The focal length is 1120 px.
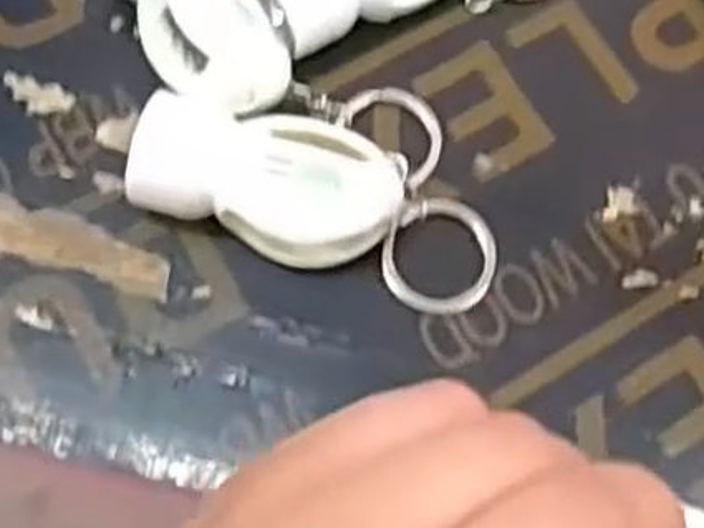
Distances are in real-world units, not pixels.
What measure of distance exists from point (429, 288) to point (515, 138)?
51mm

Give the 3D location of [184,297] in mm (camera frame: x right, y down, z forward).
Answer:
(-43, 8, 293)

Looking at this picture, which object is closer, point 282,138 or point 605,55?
point 282,138

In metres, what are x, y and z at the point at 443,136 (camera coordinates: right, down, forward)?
(0.025, -0.035, 0.305)

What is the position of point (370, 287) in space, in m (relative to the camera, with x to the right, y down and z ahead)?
(0.005, 0.006, 0.293)

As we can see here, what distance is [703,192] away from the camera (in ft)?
0.99

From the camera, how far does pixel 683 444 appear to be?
28.3 cm

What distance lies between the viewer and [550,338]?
0.953 feet

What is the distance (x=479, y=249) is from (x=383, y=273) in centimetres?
2.6

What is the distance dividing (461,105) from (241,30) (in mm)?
65

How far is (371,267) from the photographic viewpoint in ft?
0.96

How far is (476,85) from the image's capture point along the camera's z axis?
0.31m

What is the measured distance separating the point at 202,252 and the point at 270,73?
0.05m

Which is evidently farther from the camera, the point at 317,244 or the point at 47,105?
the point at 47,105

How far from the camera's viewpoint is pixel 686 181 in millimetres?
301

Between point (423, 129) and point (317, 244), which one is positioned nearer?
point (317, 244)

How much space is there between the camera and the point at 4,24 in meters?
0.31

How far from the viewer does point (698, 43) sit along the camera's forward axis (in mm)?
316

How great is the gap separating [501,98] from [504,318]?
6.3 centimetres

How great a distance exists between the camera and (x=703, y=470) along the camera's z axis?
0.28 m

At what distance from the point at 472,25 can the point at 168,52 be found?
88 mm
